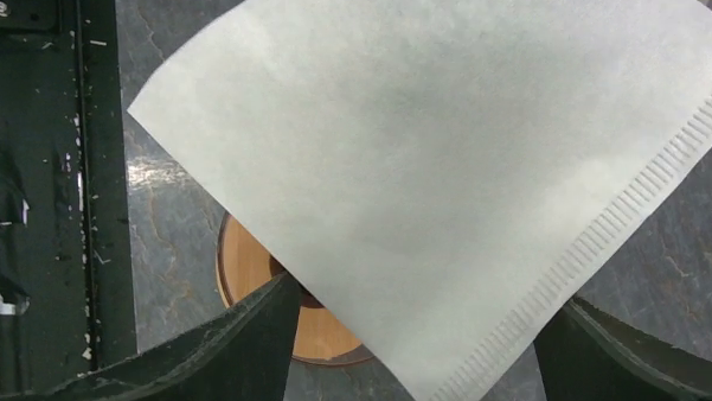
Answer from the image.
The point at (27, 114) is 0 millimetres above the work surface.
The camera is 474 millimetres above the work surface.
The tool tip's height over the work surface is 332 millimetres.
